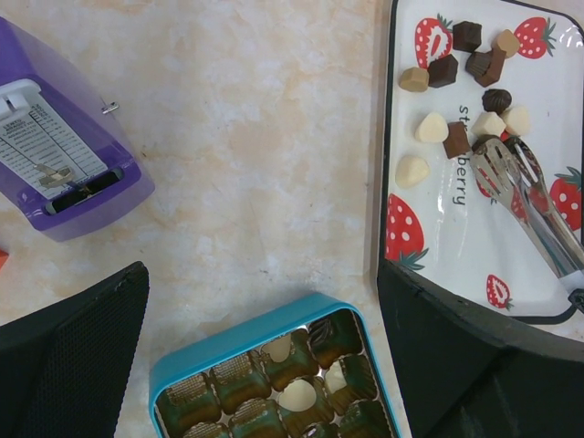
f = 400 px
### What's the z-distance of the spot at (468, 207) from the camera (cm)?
44.0 centimetres

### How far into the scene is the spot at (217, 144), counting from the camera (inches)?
13.9 inches

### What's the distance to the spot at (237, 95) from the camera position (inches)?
14.2 inches

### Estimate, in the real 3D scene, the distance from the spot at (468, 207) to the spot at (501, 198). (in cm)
3.2 centimetres

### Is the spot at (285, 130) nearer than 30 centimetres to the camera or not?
No

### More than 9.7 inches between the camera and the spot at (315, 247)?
Yes

